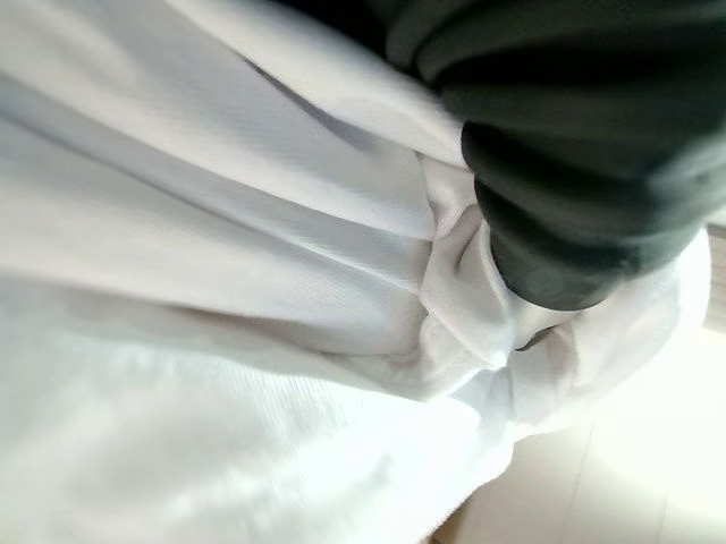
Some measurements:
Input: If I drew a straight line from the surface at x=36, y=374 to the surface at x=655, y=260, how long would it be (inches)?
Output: 5.4
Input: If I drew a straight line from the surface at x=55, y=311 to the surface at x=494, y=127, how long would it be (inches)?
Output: 4.1
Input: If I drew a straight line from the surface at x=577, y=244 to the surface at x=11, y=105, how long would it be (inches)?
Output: 4.7
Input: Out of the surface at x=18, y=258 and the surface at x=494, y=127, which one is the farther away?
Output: surface at x=18, y=258
